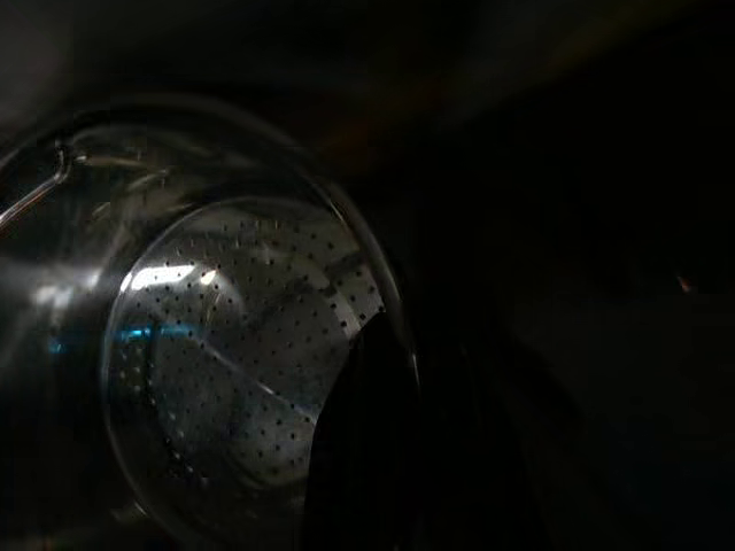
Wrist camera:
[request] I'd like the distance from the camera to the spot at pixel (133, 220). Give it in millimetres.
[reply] The spot at pixel (133, 220) appears at a camera distance of 186 millimetres.
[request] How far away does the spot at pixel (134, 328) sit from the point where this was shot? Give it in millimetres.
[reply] The z-distance from the camera to the spot at pixel (134, 328) is 200 millimetres.
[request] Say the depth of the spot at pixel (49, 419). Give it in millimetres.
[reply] Along the camera's viewing axis, the spot at pixel (49, 419) is 192 millimetres out.
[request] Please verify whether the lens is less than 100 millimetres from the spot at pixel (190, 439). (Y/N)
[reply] N.
